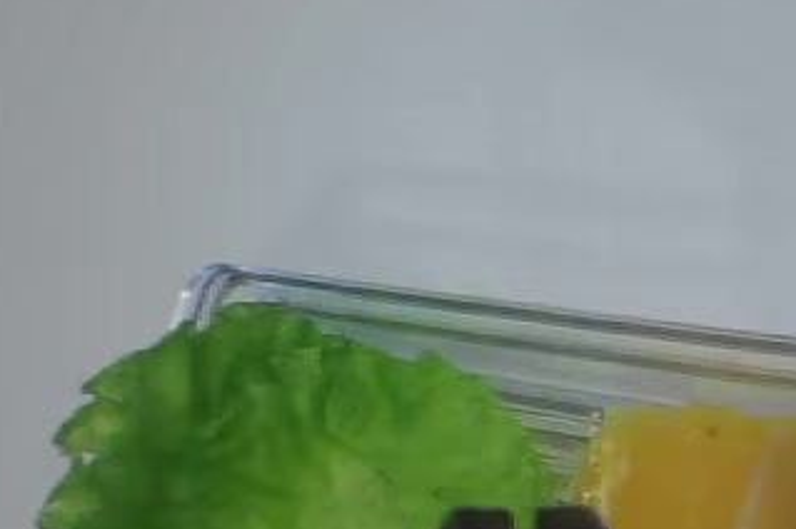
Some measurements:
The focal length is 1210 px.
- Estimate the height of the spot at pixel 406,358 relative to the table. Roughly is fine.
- ~4 cm
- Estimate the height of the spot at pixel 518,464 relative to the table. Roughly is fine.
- ~3 cm
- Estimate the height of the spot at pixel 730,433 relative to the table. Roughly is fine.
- ~4 cm
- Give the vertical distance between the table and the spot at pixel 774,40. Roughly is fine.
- ~0 cm
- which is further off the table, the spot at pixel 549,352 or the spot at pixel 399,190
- the spot at pixel 549,352
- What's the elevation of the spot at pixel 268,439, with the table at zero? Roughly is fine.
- ~5 cm
